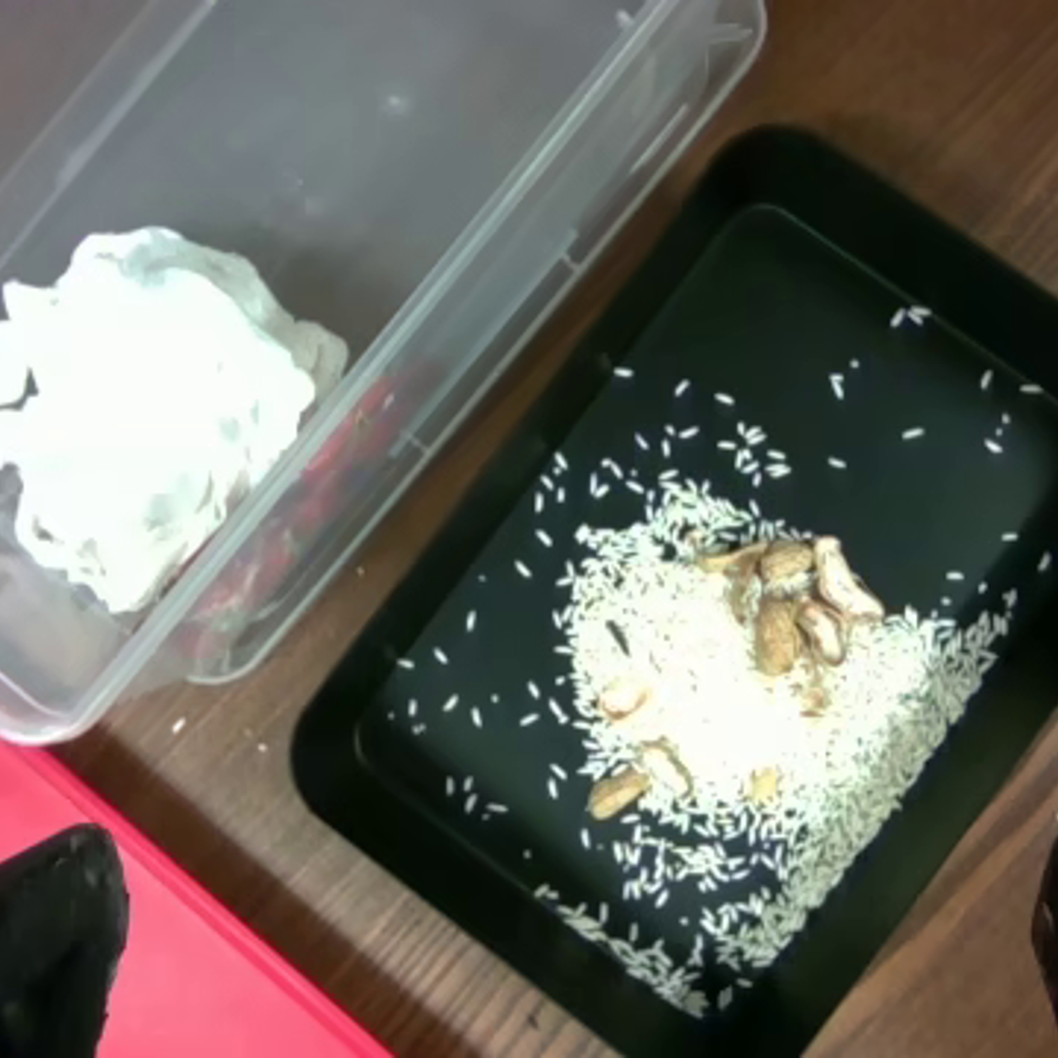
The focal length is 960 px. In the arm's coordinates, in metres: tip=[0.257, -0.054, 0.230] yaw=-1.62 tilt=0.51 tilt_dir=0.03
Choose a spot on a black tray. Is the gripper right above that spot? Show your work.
Black tray: at (800, 251)
Where the gripper would land: (612, 683)
Offset right in the image ≈ 0.067 m
Offset up in the image ≈ 0.151 m
Image right, in the arm's axes = (cos(yaw), sin(yaw)) = (cos(-1.62), sin(-1.62)) = (-0.049, -0.999)
Image up, in the arm's axes = (-sin(yaw), cos(yaw)) = (0.999, -0.049)
Move = offset right × image right + offset up × image up = 0.067 × (-0.049, -0.999) + 0.151 × (0.999, -0.049) = (0.148, -0.074) m
Goal = tip + move = (0.257, -0.054) + (0.148, -0.074) = (0.405, -0.128) m
Distance to move = √(0.148² + (-0.074)²) = 0.165 m
Lined up (within 0.02 m)? 0.165 ≥ 0.02, so no
